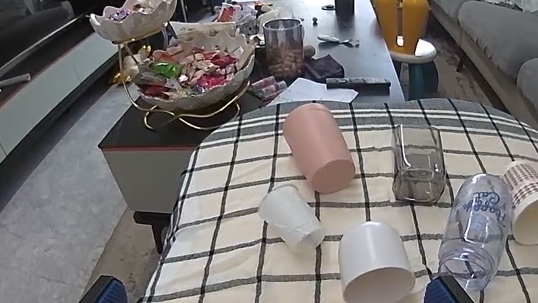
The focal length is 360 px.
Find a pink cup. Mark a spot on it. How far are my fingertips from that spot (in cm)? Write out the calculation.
Where the fingertips would meet: at (275, 270), depth: about 13.1 cm
Pink cup: at (310, 131), depth: about 44.6 cm
Forward = object depth - fingertip depth = 44.6 - 13.1 = 31.5 cm
Right of the fingertips: about 4.3 cm
Down from the fingertips: about -9.1 cm
Distance = sqrt(forward^2 + right^2 + down^2) = sqrt(31.5^2 + 4.3^2 + (-9.1)^2) = 33.1 cm
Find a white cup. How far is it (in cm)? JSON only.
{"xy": [375, 271], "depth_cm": 28.7}
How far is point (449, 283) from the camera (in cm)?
9.8
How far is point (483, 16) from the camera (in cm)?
128.8
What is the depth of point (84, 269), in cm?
99.4
